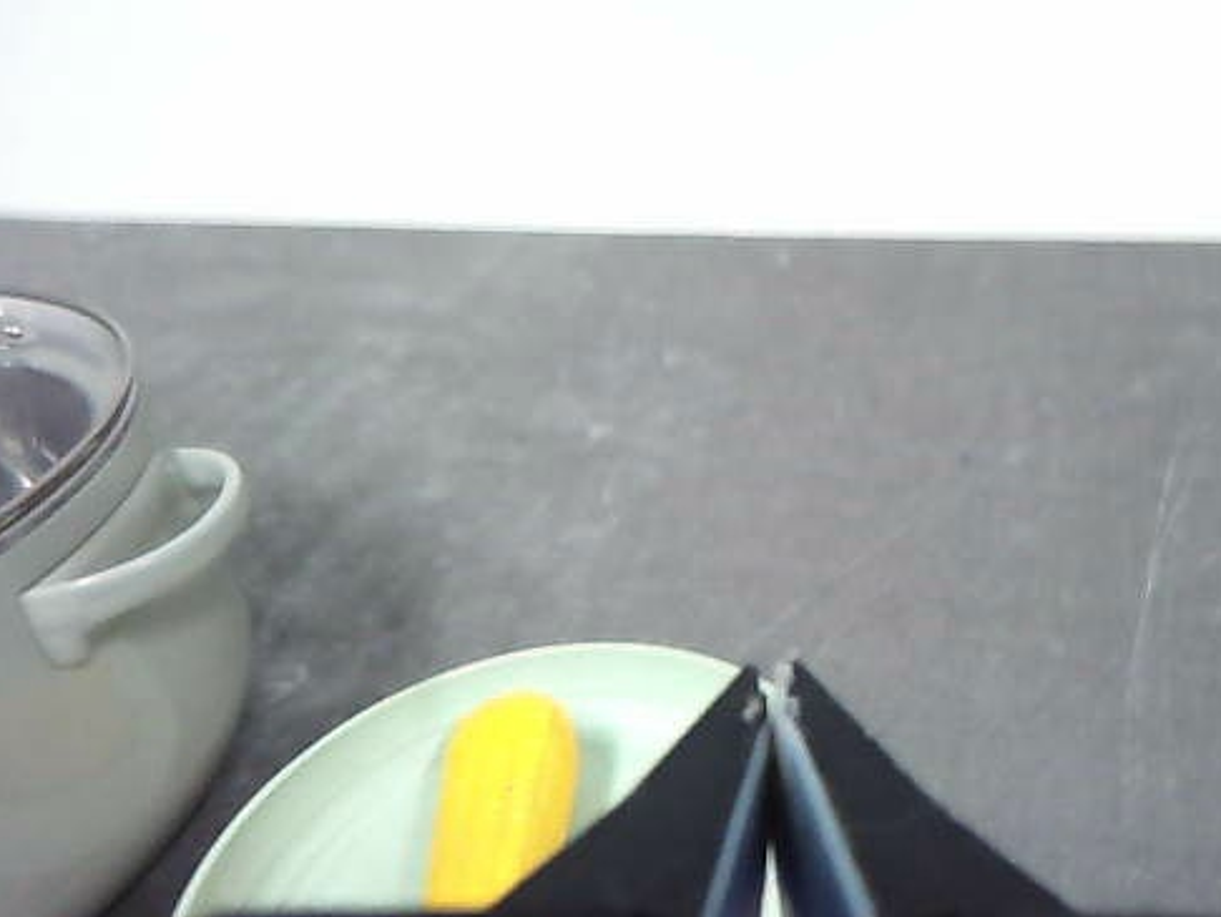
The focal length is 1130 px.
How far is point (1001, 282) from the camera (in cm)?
71.8
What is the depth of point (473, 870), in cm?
31.0
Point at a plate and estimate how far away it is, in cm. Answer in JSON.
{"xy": [330, 817], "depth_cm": 36.6}
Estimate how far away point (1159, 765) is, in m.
0.38
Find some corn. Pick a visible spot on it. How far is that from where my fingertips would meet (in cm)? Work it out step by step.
Where the fingertips would meet: pixel (772, 692), depth ≈ 13.4 cm
Corn: pixel (503, 797), depth ≈ 33.1 cm
Forward = object depth - fingertip depth = 33.1 - 13.4 = 19.7 cm
Right of the fingertips ≈ -7.8 cm
Down from the fingertips ≈ 6.8 cm
Distance = sqrt(forward^2 + right^2 + down^2) = sqrt(19.7^2 + (-7.8)^2 + 6.8^2) = 22.3 cm
